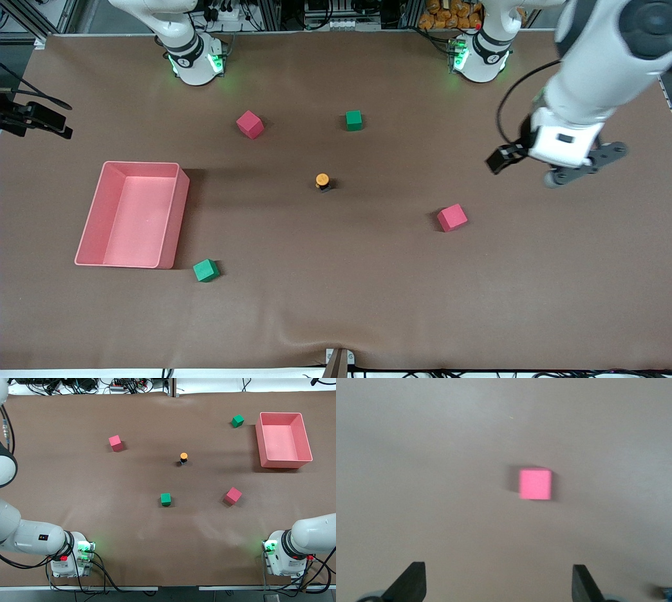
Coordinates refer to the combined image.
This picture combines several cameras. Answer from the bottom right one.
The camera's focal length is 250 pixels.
Is the pink block seen at [535, 484] on the left or right of the gripper as seen in the photo?
Answer:
right
Estimate how far from the lens the pink block seen at [535, 484] is. Report lengths in centimeters. Digits only.
Answer:
50.7
I'm the arm. In my wrist camera, how far is the pink block seen at [535, 484] above or below where I'm pointing, in centimeters?
Answer:
up 3.0
